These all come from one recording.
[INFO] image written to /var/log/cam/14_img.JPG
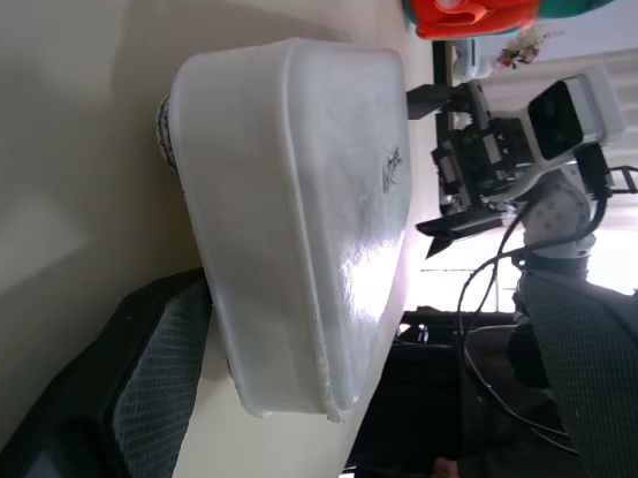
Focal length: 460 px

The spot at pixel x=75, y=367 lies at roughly 6.1 cm from the camera.
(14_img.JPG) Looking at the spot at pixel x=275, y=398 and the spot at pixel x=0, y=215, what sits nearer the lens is the spot at pixel x=0, y=215.
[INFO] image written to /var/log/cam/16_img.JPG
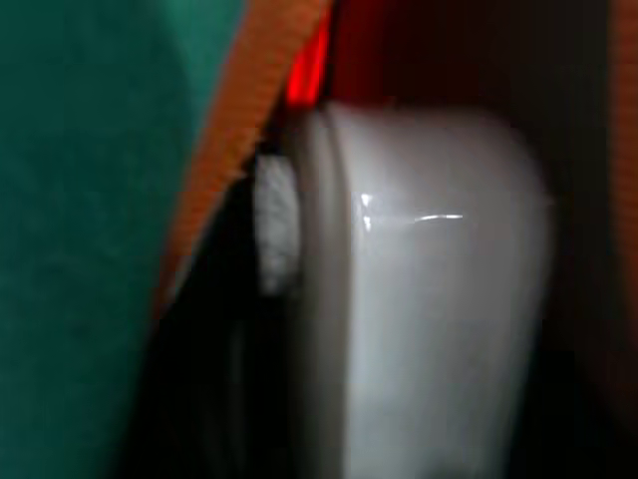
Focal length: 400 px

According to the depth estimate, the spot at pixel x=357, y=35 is 8.9 cm from the camera.
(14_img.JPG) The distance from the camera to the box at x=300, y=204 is 7.5 cm.
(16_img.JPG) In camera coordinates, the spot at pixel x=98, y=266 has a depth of 3.4 cm.
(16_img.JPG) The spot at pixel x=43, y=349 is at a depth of 3.1 cm.
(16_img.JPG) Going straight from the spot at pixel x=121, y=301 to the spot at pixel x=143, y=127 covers 1.8 cm.
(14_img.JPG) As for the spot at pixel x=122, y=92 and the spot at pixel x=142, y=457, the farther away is the spot at pixel x=122, y=92.
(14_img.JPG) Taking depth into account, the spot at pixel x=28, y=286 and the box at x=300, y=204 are 4.5 cm apart.
